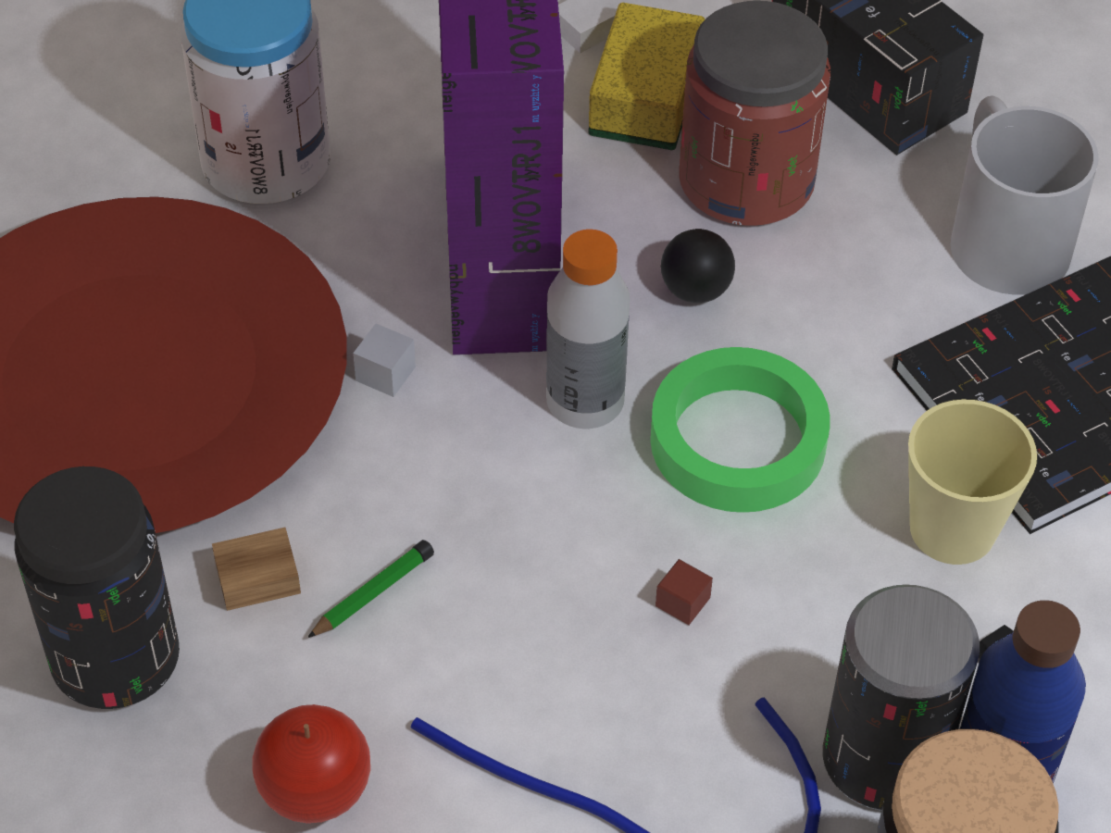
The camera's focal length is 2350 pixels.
Pixel (x=615, y=509) lies at a distance from the box located at (x=502, y=168) of about 0.21 meters.
The depth of the cup located at (x=966, y=466) is 1.34 meters.
The camera's distance to pixel (x=368, y=541) comes out to 1.33 meters.
The distance between the lens and the box located at (x=502, y=168) is 1.29 meters.
The nearer to the camera, of the sponge located at (x=642, y=77) and the jar located at (x=96, y=587), is the jar.
The camera's distance to pixel (x=998, y=59) is greater than its distance to pixel (x=541, y=526) by 0.24 meters.
The straight-line distance between the cup located at (x=966, y=466) and the sponge located at (x=642, y=77) is 0.35 meters.
